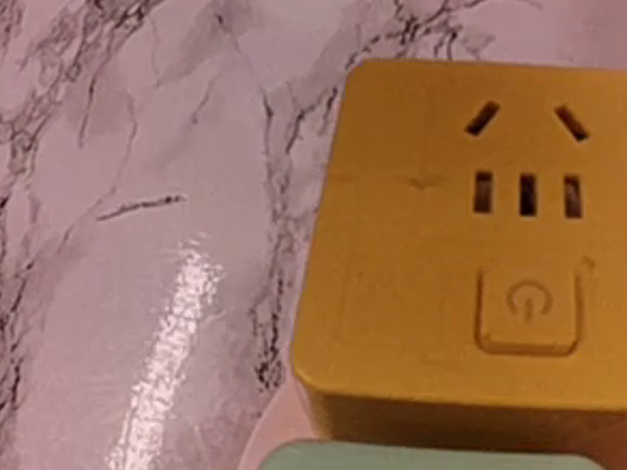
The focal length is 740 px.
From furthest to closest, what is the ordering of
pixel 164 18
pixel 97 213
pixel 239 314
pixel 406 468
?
pixel 164 18 → pixel 97 213 → pixel 239 314 → pixel 406 468

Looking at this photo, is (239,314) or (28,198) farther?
(28,198)

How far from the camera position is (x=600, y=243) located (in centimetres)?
9.4

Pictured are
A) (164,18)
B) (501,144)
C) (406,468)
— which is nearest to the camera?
(406,468)

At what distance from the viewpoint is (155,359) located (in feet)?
0.634

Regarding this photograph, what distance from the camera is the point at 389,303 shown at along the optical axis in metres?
0.094

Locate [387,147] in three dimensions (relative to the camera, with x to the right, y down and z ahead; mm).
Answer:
(11, -13, 108)

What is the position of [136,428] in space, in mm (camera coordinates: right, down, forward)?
(-46, 50, 183)

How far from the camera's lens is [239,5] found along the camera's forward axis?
270 millimetres

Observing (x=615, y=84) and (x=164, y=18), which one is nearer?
(x=615, y=84)

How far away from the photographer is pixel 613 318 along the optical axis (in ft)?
0.288

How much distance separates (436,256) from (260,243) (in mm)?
116

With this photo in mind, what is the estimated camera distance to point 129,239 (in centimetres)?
21.6

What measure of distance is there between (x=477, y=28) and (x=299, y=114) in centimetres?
7.1

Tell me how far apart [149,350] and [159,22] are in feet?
0.443

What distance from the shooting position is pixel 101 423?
0.185 meters

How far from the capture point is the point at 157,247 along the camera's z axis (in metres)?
0.213

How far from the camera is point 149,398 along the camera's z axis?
7.38 inches

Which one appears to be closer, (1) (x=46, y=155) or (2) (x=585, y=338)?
(2) (x=585, y=338)

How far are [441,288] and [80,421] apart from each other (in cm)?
12.8

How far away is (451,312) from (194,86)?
0.177 metres

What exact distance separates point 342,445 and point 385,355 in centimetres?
1.5

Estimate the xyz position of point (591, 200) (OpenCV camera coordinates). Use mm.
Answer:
(39, -4, 98)
